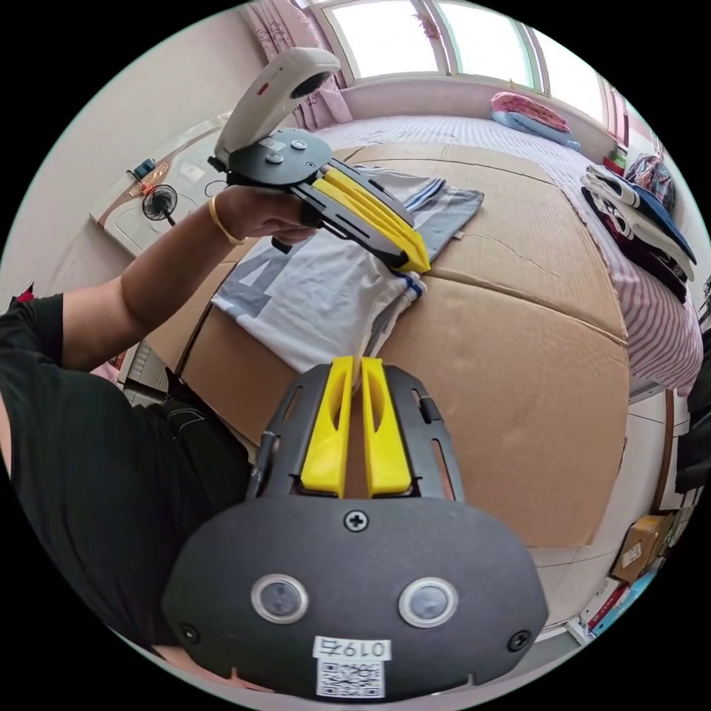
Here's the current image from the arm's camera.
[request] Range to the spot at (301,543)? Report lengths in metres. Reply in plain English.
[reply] The distance between the lens and the spot at (301,543) is 0.038 metres.
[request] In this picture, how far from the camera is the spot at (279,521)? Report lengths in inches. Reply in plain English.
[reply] The spot at (279,521) lies at roughly 1.7 inches from the camera.
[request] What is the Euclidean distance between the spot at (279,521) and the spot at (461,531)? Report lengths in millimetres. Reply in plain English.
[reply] The distance separating the spot at (279,521) and the spot at (461,531) is roughly 48 millimetres.
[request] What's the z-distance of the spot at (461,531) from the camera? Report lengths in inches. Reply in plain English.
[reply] The spot at (461,531) has a depth from the camera of 1.5 inches.
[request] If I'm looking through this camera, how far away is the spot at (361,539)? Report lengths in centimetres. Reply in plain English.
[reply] From the lens, the spot at (361,539) is about 4.0 centimetres away.
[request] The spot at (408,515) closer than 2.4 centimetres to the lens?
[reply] No.
